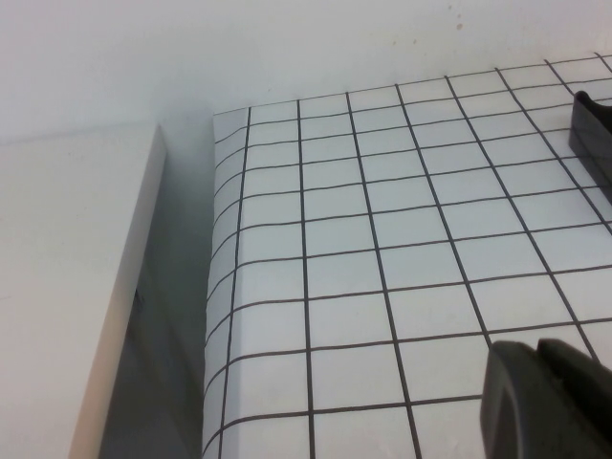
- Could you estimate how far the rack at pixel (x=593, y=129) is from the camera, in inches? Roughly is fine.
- 18 in
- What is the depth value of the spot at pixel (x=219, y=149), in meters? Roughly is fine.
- 0.59 m
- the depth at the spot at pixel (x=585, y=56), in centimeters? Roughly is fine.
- 61 cm
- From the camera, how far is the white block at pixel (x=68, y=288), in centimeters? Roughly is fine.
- 44 cm
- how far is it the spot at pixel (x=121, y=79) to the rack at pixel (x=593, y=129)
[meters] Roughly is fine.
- 0.45 m
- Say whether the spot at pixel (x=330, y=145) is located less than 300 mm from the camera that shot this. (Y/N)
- N
